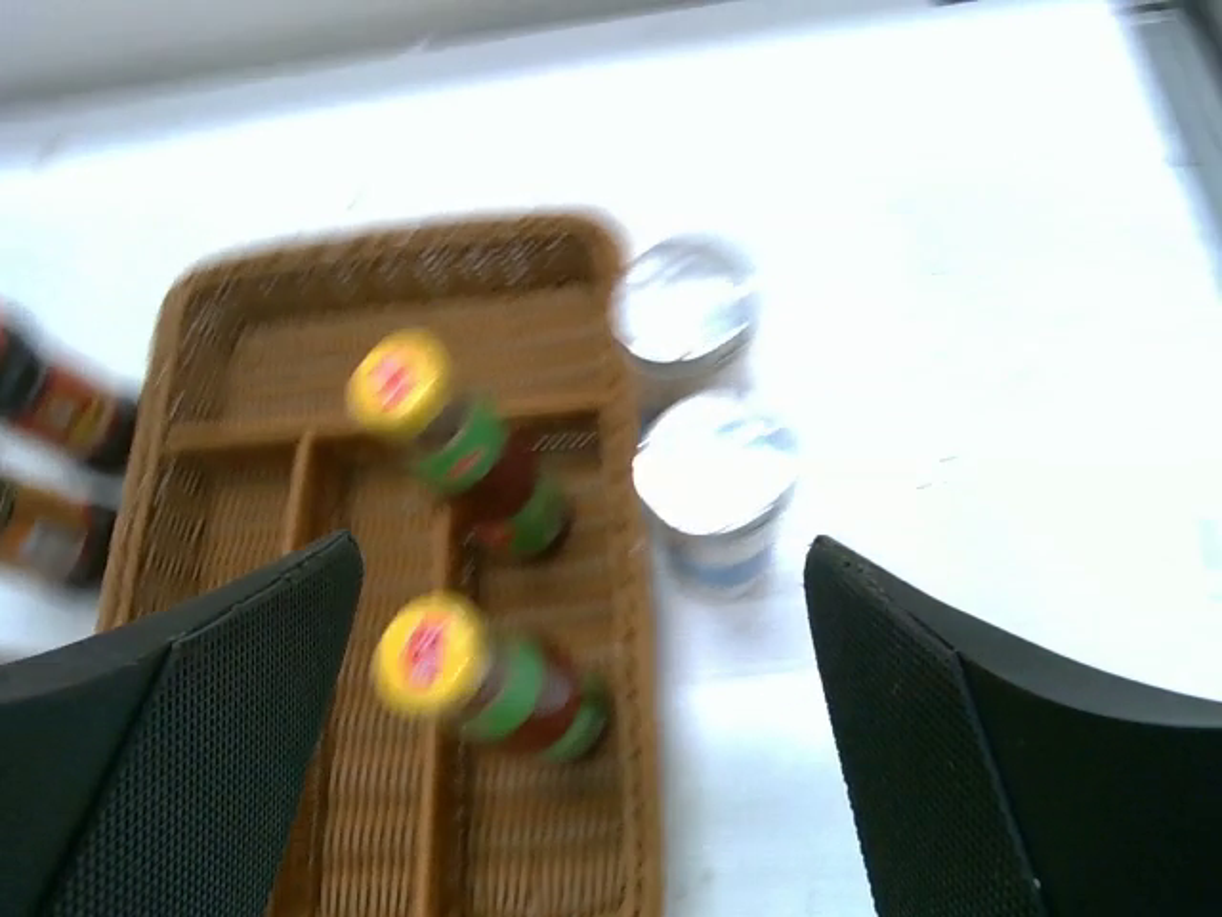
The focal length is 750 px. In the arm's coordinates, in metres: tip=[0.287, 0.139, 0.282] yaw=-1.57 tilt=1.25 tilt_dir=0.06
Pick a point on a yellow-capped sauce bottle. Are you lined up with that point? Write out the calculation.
Yellow-capped sauce bottle: pixel (52, 535)
Where the gripper would land if it went straight down: (680, 679)
Offset right in the image ≈ -0.340 m
Offset up in the image ≈ 0.070 m
Image right, in the arm's axes = (cos(yaw), sin(yaw)) = (cos(-1.57), sin(-1.57)) = (0.001, -1.000)
Image up, in the arm's axes = (-sin(yaw), cos(yaw)) = (1.000, 0.001)
Move = offset right · image right + offset up · image up = -0.340 · (0.001, -1.000) + 0.070 · (1.000, 0.001) = (0.070, 0.340) m
New position = tip + move = (0.287, 0.139) + (0.070, 0.340) = (0.357, 0.479) m
Length of the move = √(0.070² + 0.340²) = 0.347 m
Lined up (within 0.02 m)? 0.347 ≥ 0.02, so no
